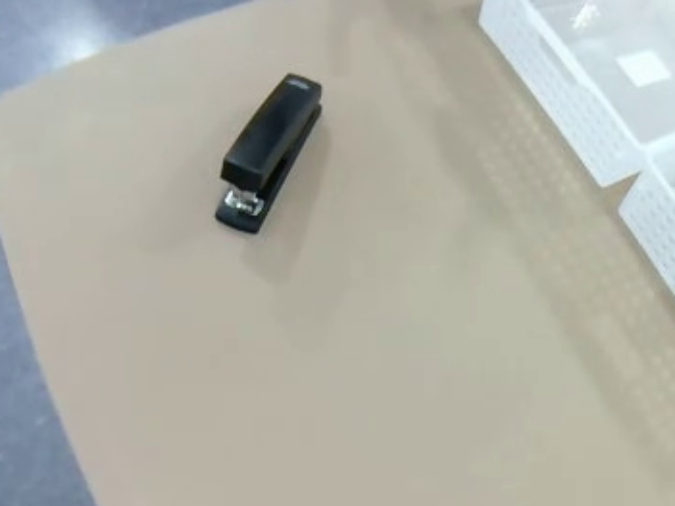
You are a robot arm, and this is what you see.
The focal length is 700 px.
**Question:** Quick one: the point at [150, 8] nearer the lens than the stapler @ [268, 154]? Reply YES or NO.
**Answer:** NO

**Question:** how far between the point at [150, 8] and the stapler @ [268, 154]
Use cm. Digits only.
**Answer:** 154.1

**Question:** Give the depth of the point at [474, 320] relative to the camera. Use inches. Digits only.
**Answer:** 18.7

